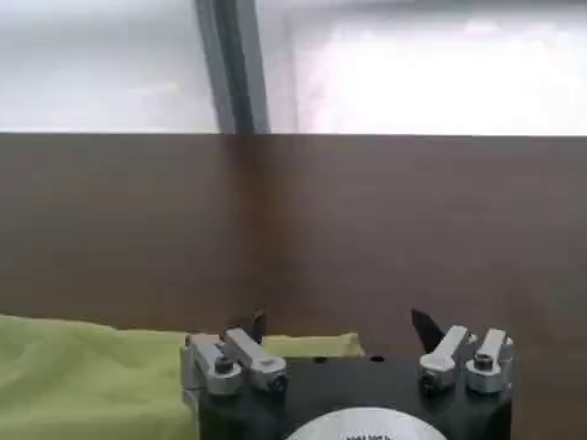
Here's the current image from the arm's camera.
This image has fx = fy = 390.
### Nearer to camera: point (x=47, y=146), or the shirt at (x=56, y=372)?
the shirt at (x=56, y=372)

